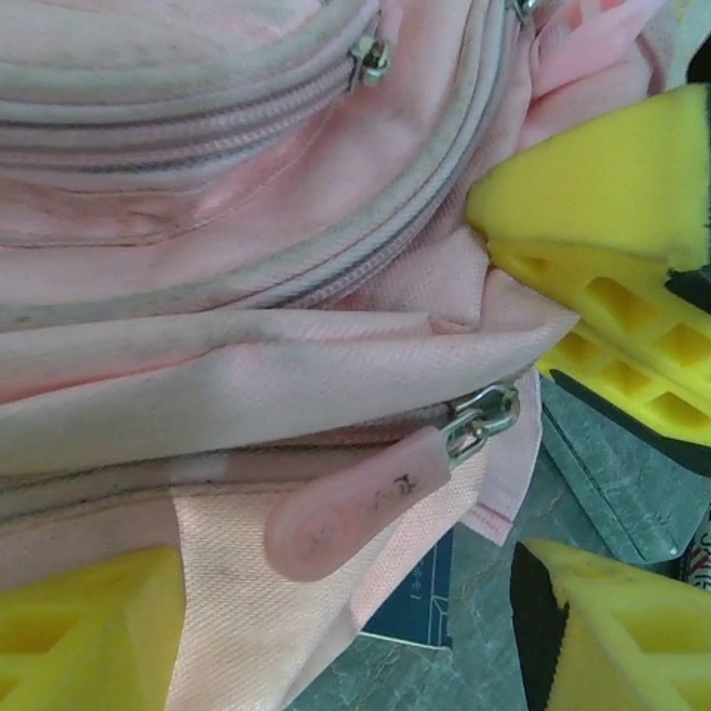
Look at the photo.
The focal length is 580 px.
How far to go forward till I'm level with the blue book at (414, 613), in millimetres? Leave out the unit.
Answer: 99
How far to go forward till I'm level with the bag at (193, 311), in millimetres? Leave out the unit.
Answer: 13
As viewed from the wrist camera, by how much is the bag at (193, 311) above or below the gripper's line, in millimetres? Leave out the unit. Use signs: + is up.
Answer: 40
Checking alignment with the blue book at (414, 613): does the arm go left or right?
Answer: right
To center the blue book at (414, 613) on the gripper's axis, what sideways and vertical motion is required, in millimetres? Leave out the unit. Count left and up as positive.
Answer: -28, -126
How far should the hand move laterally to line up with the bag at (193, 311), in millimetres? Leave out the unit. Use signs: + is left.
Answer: 24
